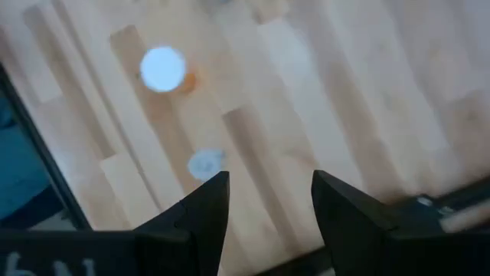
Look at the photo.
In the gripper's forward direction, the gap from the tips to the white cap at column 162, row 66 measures 16.6 centimetres.
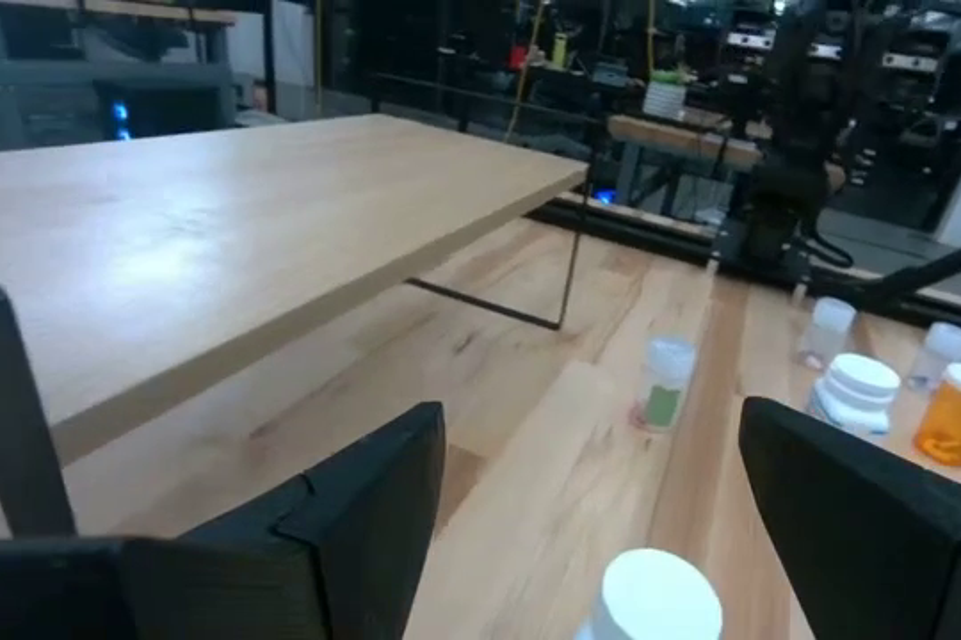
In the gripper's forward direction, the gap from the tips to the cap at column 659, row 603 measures 4.3 centimetres.
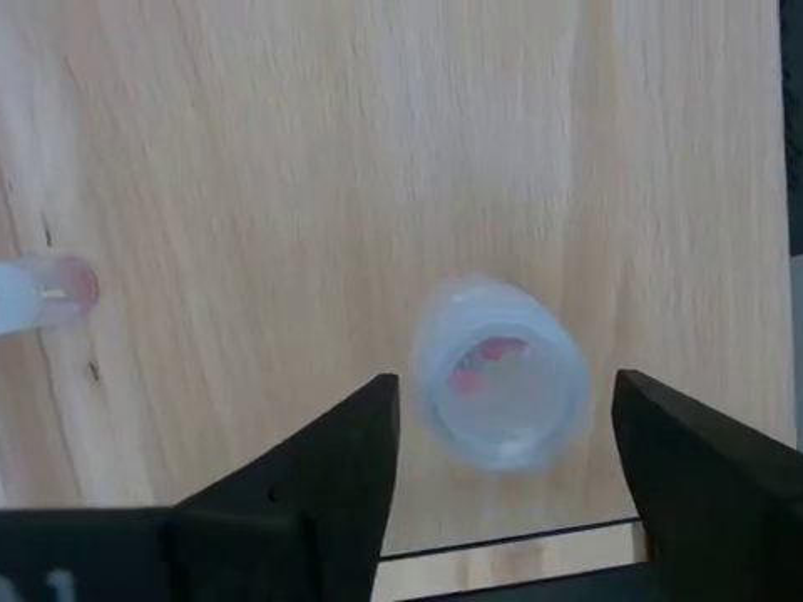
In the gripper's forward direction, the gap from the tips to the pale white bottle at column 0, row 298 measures 12.4 centimetres.
